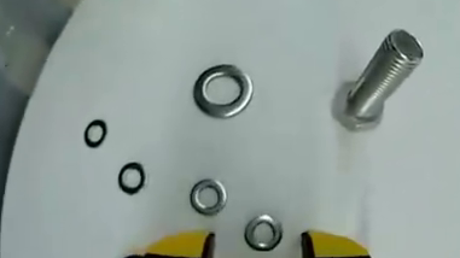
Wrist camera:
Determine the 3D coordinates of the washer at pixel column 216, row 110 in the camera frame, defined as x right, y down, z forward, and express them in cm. (-1.7, -0.7, 14.7)
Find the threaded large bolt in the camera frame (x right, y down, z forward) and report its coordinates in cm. (6.1, -1.0, 12.7)
